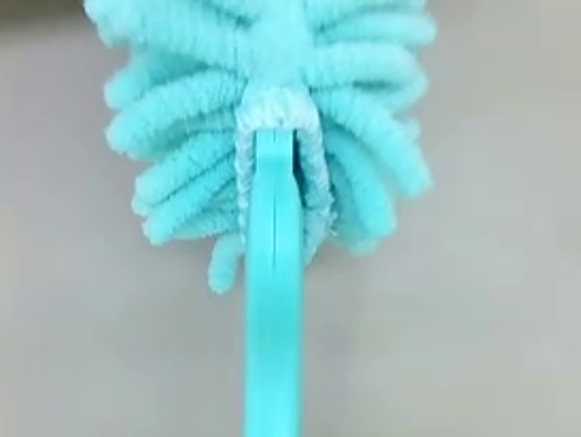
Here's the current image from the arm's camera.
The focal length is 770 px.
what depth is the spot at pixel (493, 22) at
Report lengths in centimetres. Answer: around 27.5 centimetres
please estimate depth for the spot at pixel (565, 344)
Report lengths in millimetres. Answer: around 260 millimetres
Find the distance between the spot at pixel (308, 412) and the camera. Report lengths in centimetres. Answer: around 25.3 centimetres
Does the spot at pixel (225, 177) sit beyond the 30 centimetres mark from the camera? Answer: no
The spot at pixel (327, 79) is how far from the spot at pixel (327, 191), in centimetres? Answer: around 1.9 centimetres
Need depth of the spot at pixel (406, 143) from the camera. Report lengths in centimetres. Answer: around 13.5 centimetres
